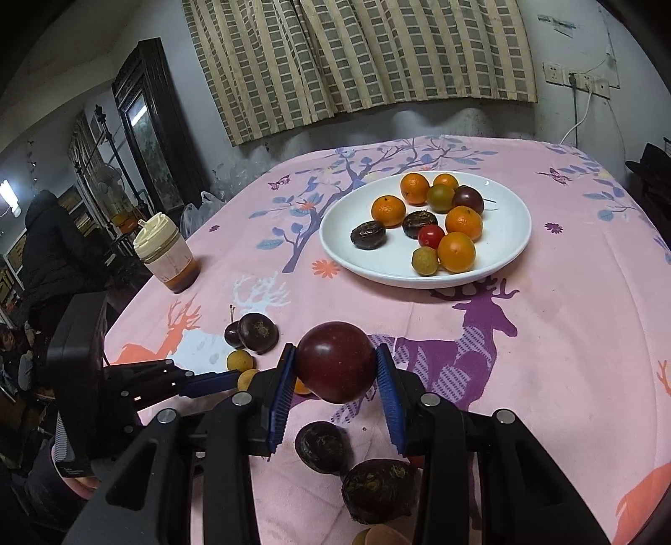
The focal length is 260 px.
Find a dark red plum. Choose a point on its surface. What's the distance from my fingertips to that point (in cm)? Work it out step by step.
Where the fingertips would meet: pixel (339, 356), depth ~ 12.9 cm
Dark red plum: pixel (335, 360), depth ~ 10.9 cm
Forward = object depth - fingertip depth = 10.9 - 12.9 = -2.0 cm
Right of the fingertips ~ -0.2 cm
Down from the fingertips ~ -0.4 cm
Total distance = sqrt(forward**2 + right**2 + down**2) = sqrt((-2.0)**2 + (-0.2)**2 + (-0.4)**2) = 2.0 cm
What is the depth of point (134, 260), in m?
2.504
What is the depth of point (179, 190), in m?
1.339
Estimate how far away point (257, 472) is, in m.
0.150
